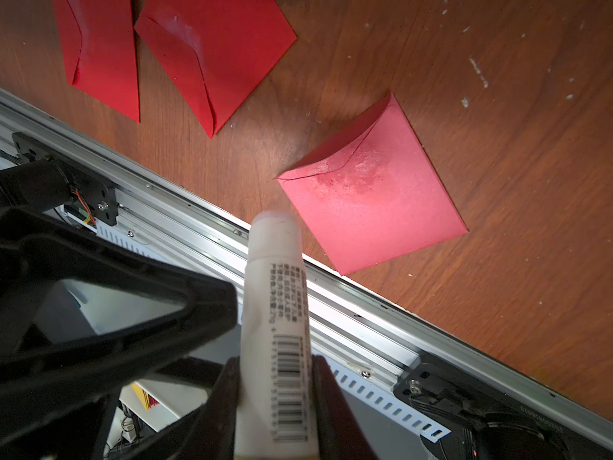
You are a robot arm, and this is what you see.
<question>In this picture, how far from the camera is the point at (x=329, y=323)? Answer in m. Reply in plain English.</question>
<answer>Looks like 0.286 m.</answer>
<question>Give me the range from the camera to the point at (x=338, y=414). Answer in m. Reply in plain English.</question>
<answer>I'd estimate 0.063 m.</answer>
<question>What's the camera depth reading for the point at (x=81, y=33)? Answer in m. Reply in plain English.</question>
<answer>0.222 m from the camera.</answer>
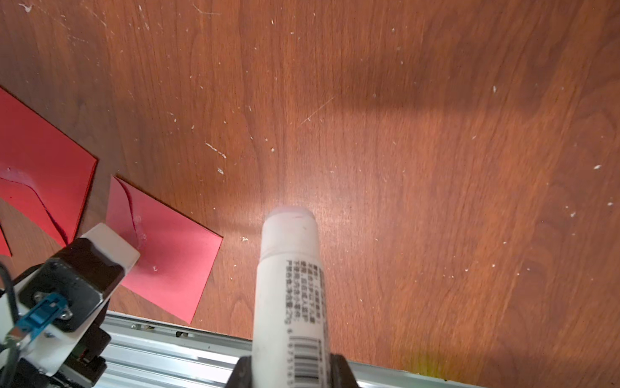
<question>In this picture, how far from the camera is the point at (x=491, y=361)? Answer in m. Reply in plain English.</question>
<answer>Looks like 0.220 m.</answer>
<question>Give me the range from the camera to the point at (x=313, y=112). Answer in m. Reply in plain English.</question>
<answer>I'd estimate 0.188 m.</answer>
<question>What's the camera depth reading for the point at (x=60, y=373)? Answer in m. Reply in plain English.</question>
<answer>0.187 m from the camera.</answer>
